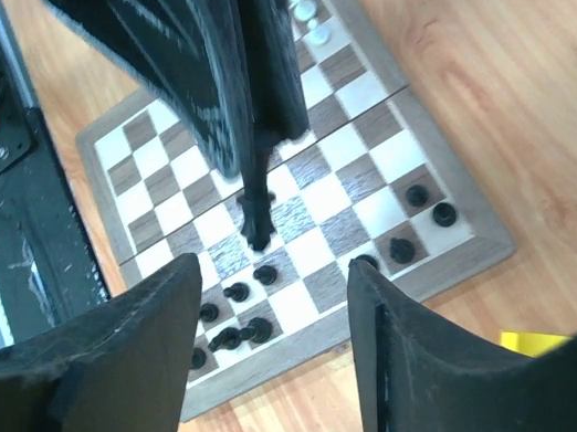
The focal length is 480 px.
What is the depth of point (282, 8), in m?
0.123
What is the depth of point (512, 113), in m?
0.353
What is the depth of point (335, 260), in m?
0.356
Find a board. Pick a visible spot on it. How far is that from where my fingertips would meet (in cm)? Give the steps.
Where the fingertips would meet: pixel (272, 267), depth ≈ 14.9 cm
Board: pixel (373, 150), depth ≈ 35.9 cm
Forward = object depth - fingertip depth = 35.9 - 14.9 = 21.0 cm
Right of the fingertips ≈ 6.8 cm
Down from the fingertips ≈ -6.2 cm
Straight-line distance = sqrt(forward^2 + right^2 + down^2) = sqrt(21.0^2 + 6.8^2 + (-6.2)^2) = 22.9 cm
